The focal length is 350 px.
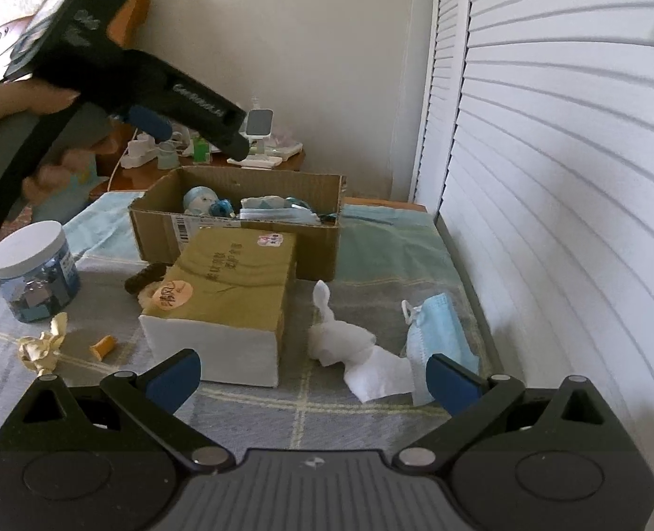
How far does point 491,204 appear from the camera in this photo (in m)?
0.34

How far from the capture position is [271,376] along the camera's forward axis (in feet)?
0.76

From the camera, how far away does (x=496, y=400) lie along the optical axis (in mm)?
74

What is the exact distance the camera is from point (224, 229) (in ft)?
1.02

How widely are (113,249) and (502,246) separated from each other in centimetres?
44.6

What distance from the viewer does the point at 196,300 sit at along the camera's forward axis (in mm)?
225

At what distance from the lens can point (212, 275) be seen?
24.8 cm

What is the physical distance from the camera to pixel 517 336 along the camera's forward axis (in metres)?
0.26

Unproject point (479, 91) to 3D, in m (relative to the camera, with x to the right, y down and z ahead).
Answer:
(0.195, -0.222, 0.377)

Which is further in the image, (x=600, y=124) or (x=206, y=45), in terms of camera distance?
(x=206, y=45)

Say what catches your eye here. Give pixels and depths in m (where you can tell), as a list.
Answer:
- blue face mask [440,332]: 0.243 m
- box [232,238]: 0.298 m
- dark hair tie [145,278]
- crumpled white tissue [346,346]: 0.243 m
- white-lidded jar [35,271]: 0.250 m
- wrapped tissue pack [228,299]: 0.229 m

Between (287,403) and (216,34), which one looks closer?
(287,403)

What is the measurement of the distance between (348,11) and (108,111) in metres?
0.90

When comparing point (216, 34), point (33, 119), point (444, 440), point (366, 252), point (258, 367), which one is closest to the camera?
point (444, 440)

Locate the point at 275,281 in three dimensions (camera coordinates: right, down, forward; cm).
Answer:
(-3.7, 1.2, 25.1)

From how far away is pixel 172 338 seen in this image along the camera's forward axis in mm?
215

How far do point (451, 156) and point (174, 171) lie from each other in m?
0.40

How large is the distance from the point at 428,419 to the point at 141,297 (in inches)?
10.61
